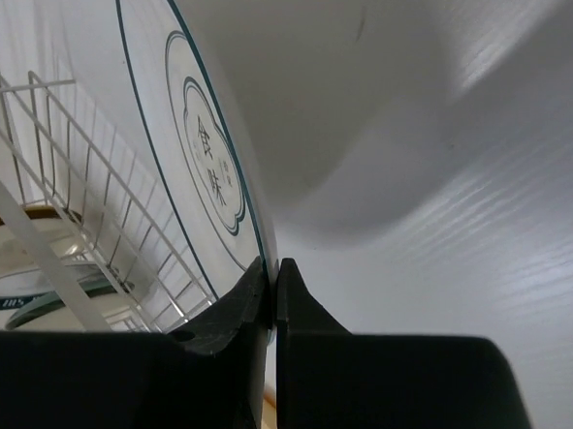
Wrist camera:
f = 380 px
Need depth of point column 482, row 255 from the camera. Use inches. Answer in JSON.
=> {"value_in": 6.3}
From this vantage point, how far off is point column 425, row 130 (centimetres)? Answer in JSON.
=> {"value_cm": 15.1}
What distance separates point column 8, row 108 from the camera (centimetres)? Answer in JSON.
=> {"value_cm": 51.0}
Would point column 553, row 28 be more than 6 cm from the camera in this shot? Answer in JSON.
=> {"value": true}
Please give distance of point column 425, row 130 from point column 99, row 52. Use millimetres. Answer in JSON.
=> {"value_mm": 260}
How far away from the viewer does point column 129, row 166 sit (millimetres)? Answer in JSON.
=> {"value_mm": 354}
